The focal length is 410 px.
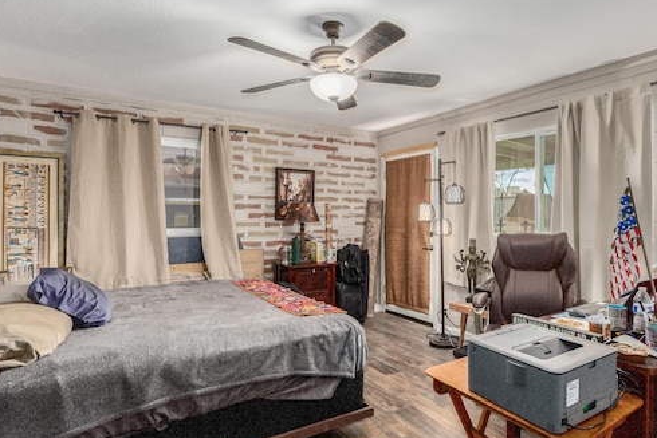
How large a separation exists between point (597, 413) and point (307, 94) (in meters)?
3.33

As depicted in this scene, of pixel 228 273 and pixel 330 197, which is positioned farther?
pixel 330 197

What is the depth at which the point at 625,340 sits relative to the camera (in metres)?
1.70

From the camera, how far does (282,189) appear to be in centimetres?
489

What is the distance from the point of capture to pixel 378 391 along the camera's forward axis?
3037 mm

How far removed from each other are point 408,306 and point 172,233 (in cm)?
288

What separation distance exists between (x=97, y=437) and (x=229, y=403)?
558 millimetres

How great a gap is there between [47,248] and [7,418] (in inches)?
95.8

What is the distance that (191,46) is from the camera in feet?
9.24

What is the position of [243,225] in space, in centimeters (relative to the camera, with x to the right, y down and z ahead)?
(-95, 8, 472)

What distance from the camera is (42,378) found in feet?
5.69

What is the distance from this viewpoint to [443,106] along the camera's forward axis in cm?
428

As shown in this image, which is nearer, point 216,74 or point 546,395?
point 546,395

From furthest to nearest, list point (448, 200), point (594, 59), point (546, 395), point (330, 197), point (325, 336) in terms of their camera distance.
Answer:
point (330, 197)
point (448, 200)
point (594, 59)
point (325, 336)
point (546, 395)

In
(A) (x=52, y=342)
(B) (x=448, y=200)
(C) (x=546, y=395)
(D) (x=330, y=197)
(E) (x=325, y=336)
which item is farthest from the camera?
(D) (x=330, y=197)

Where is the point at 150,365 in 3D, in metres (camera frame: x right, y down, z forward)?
(-0.80, 0.67, 1.92)

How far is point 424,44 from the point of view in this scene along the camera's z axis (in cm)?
270

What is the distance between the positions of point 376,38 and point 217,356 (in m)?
1.72

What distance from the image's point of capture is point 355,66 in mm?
2305

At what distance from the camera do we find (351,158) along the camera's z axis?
214 inches

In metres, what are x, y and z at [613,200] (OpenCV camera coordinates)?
(2.16, -0.14, 2.95)

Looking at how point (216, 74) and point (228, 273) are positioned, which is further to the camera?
point (228, 273)

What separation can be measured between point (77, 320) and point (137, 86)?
223 centimetres
